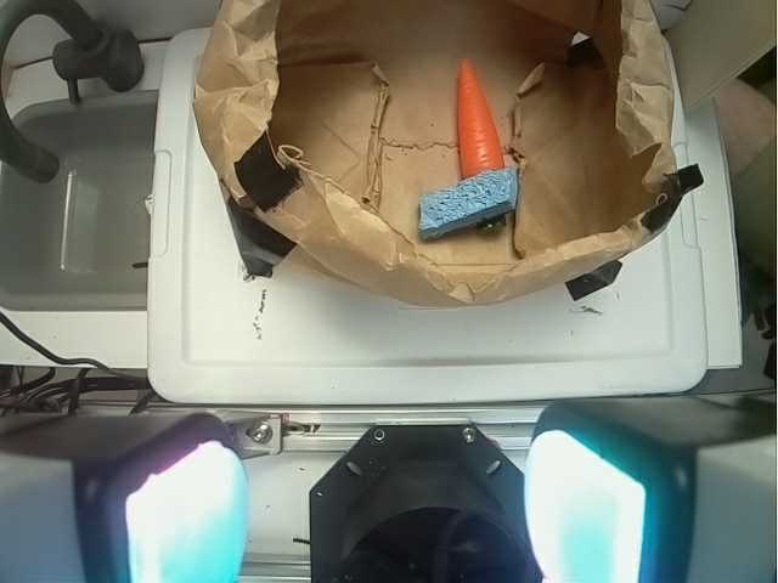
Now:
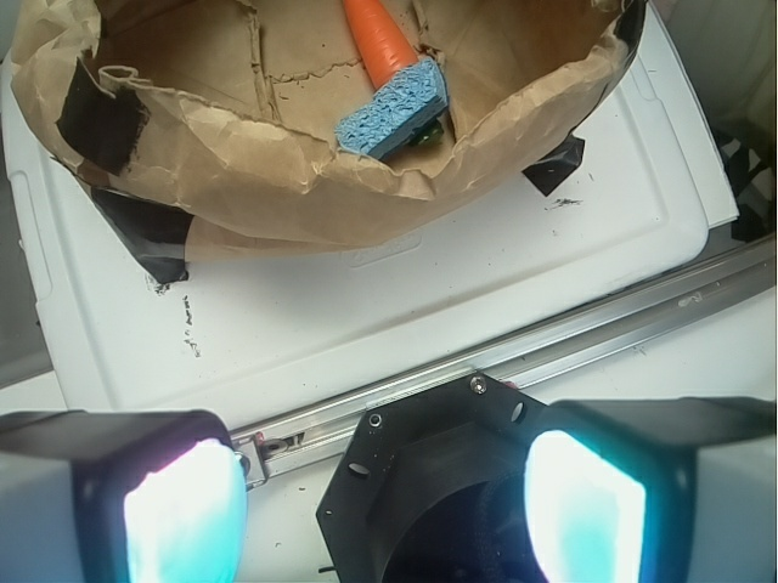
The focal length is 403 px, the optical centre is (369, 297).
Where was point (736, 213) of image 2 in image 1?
[739, 362]
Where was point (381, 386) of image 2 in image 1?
[391, 410]
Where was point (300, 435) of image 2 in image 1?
[317, 426]
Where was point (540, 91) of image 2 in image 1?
[570, 249]
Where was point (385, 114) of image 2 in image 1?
[463, 201]
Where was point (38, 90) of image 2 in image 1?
[224, 131]
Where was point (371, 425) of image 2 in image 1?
[375, 438]
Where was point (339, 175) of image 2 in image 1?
[415, 269]
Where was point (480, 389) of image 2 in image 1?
[469, 438]
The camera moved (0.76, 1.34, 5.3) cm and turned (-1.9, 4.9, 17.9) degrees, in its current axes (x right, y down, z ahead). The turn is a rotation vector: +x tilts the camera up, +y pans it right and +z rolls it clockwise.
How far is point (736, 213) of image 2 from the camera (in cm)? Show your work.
Match in image 1: (739, 362)
Lens distortion: too large to triangulate
Depth by eye ≈ 24.5 cm
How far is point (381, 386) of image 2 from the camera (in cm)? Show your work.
Match in image 1: (391, 410)
Lens distortion: small
Corrected for the turn = (391, 410) rotated by (1.9, -4.9, -17.9) degrees = (388, 389)
Disparity in x = 388 - 381 = 7 px, too small to triangulate
Depth by eye ≈ 22.9 cm
